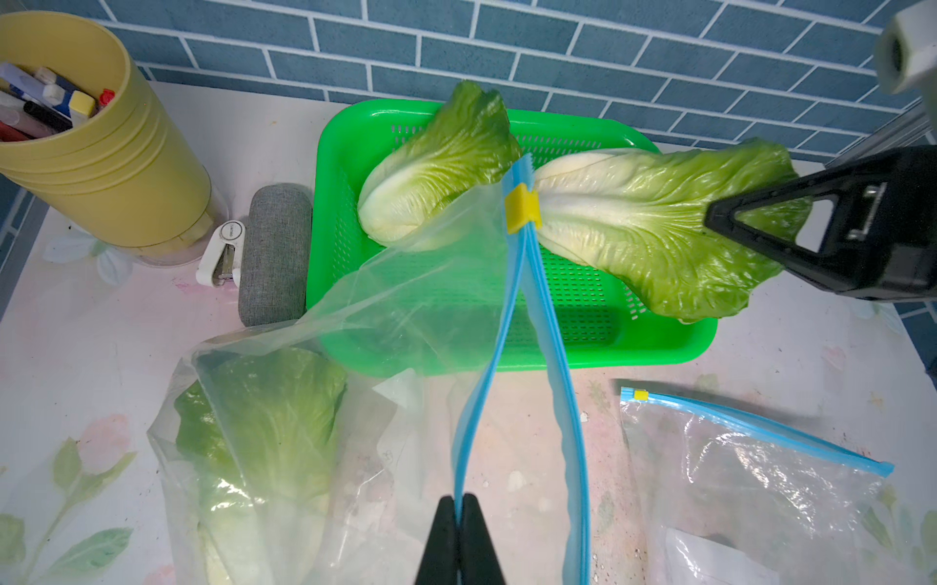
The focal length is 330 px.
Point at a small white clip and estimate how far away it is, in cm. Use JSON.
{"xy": [219, 266], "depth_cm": 33.4}
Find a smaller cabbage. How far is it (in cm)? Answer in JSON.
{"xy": [460, 155], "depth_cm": 28.2}
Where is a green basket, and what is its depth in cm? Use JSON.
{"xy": [613, 334], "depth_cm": 38.3}
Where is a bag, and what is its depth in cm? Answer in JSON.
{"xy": [320, 421], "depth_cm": 26.2}
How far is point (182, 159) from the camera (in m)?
0.28
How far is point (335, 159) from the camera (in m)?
0.31
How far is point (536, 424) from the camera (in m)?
0.35
